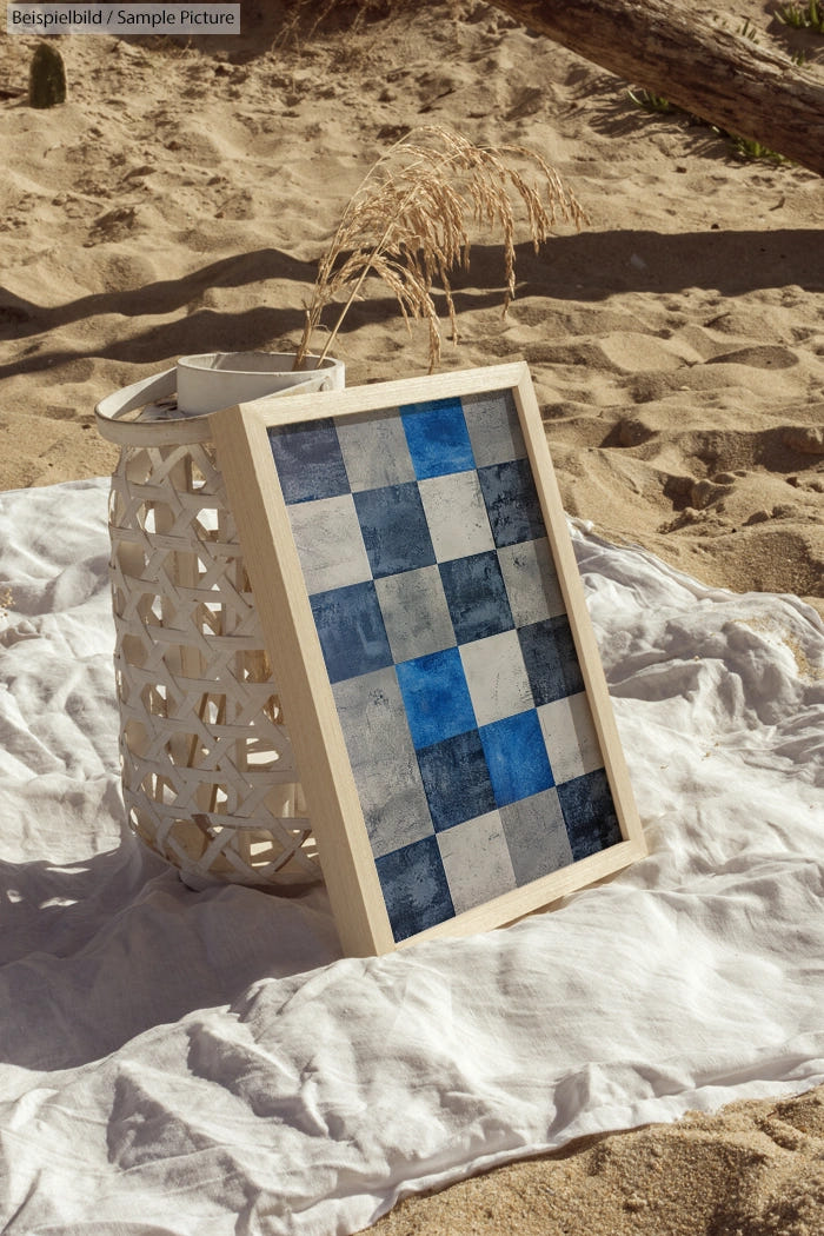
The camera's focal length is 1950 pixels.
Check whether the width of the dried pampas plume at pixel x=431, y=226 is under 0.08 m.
No.
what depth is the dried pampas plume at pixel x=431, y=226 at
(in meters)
1.583
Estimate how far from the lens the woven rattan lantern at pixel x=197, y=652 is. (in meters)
1.560
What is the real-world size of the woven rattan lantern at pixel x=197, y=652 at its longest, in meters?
0.402
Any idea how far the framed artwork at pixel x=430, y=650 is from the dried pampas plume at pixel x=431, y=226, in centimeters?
35.1
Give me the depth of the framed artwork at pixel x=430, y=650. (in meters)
1.513
